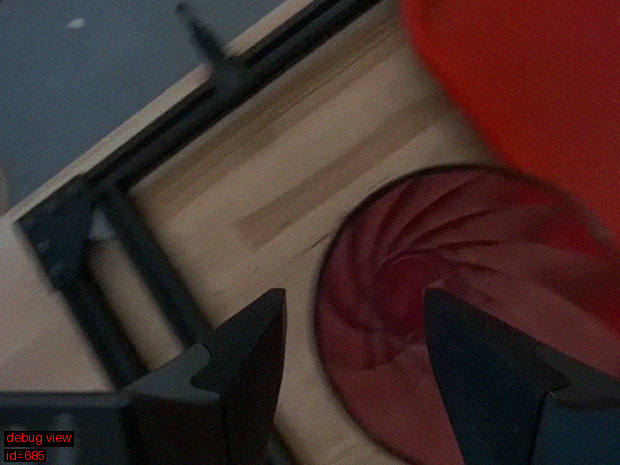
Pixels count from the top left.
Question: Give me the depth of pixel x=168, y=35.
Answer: 134.3 cm

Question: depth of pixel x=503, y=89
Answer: 27.7 cm

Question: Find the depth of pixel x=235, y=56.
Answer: 28.3 cm

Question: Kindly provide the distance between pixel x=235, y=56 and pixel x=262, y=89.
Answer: 3.1 cm

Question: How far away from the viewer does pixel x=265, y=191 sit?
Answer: 29.8 cm

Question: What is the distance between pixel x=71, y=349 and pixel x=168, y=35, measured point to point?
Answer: 129.9 cm

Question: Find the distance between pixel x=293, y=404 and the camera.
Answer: 27.8 cm

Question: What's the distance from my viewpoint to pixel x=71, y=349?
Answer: 29.3 cm

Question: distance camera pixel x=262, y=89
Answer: 30.5 cm

